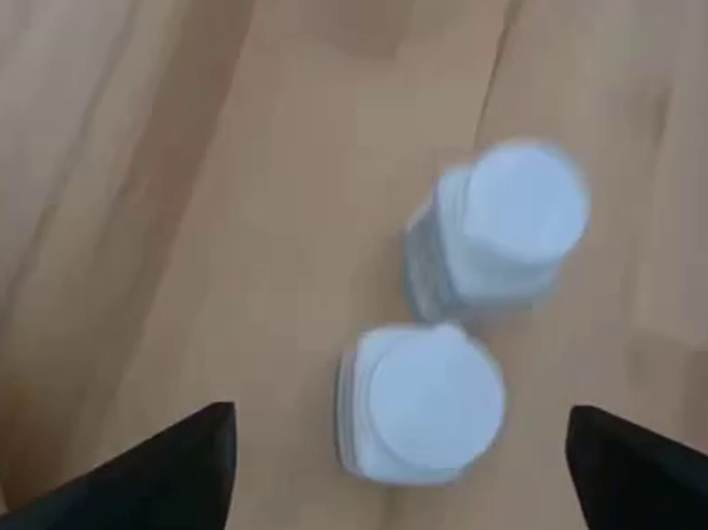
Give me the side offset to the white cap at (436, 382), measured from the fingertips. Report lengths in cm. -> Something like 1.1cm to the right.
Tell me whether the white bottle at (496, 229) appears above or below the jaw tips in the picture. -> In the picture, the white bottle at (496, 229) is above the jaw tips.
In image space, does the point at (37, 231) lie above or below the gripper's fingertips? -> The point at (37, 231) appears above the gripper's fingertips in the picture.
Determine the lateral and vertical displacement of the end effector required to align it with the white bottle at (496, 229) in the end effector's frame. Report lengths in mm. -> Go 30mm to the right and 25mm up.
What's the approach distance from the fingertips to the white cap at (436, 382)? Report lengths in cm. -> The white cap at (436, 382) is 5.5cm ahead.
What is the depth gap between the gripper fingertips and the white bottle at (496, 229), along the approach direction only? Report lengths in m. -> It's 0.081m.
